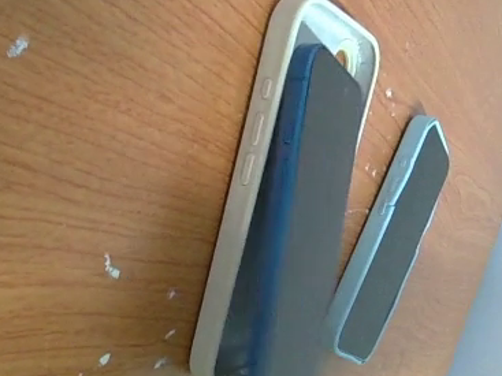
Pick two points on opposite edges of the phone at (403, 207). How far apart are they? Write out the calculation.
Physical size ~ 14.9 cm
Endpoints: (341, 355), (439, 125)
Size in the image = sqrt((439 - 341)**2 + (355 - 125)**2) = 250 px
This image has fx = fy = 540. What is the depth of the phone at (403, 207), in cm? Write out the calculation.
Distance = focal length * physical size / size in the image = 540 * 14.9 / 250 = 32.2 cm
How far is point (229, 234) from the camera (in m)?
0.194
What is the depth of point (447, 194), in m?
0.434
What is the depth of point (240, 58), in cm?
17.9
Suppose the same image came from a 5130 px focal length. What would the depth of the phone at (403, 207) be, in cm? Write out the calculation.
Distance = focal length * physical size / size in the image = 5130 * 14.9 / 250 = 305.7 cm
